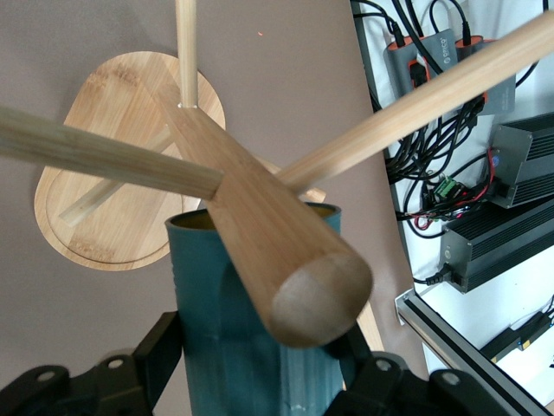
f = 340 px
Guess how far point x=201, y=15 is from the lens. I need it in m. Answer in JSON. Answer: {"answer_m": 0.286}
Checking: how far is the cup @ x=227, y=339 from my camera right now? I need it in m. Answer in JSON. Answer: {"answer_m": 0.107}
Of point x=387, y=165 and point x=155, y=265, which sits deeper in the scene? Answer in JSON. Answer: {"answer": "point x=387, y=165"}
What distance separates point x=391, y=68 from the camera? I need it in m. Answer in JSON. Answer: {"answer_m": 0.385}
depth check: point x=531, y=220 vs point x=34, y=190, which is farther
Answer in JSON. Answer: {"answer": "point x=531, y=220"}
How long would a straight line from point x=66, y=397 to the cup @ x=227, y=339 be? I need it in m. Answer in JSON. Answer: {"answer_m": 0.052}
